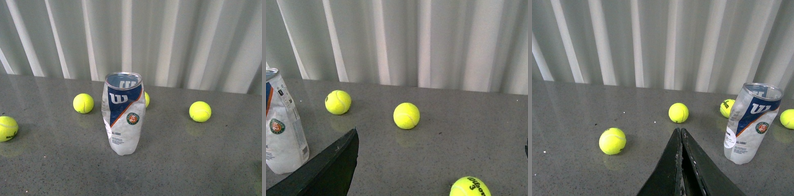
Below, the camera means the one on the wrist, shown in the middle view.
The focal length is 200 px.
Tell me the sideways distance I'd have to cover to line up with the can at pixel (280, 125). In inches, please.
For the can at pixel (280, 125): 9.8 in left.
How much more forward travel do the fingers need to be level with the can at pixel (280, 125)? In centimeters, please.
I'd say 18.6 cm.
